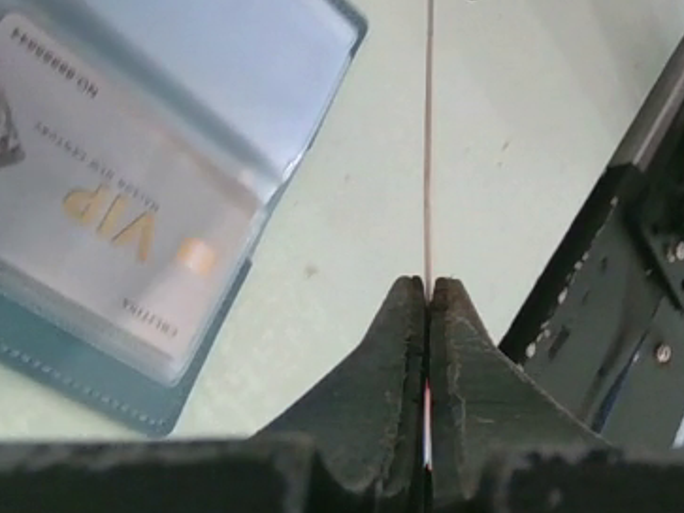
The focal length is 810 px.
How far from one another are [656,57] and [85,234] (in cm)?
34.7

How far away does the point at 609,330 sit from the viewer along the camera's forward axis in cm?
38.1

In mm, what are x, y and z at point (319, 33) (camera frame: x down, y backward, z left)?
(-76, -272, 7)

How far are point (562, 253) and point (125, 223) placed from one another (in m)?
0.220

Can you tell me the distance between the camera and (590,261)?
0.376 m

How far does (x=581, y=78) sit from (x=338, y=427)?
1.123 feet

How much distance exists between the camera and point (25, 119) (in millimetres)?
206

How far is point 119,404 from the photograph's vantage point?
0.734ft

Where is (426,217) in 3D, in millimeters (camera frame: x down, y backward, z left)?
(-15, -300, -32)

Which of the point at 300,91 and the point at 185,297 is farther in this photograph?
the point at 300,91

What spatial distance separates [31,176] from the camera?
8.14 inches

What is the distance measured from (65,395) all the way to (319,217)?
0.327 feet

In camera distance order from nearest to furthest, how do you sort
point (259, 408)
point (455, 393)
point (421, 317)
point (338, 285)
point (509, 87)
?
point (455, 393) → point (421, 317) → point (259, 408) → point (338, 285) → point (509, 87)

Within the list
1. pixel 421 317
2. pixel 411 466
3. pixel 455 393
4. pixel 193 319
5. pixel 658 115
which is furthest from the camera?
pixel 658 115

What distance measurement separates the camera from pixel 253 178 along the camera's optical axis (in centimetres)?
25.0

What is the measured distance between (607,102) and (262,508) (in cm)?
40.3

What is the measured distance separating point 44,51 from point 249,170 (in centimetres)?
6.6

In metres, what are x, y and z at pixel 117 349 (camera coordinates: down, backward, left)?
(0.024, -0.221, 0.057)

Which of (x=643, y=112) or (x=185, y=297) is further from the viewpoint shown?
(x=643, y=112)

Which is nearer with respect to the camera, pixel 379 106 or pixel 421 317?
pixel 421 317

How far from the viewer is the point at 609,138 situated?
39.9 cm

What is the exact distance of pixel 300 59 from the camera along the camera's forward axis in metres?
0.263

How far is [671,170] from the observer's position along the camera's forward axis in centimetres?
41.6
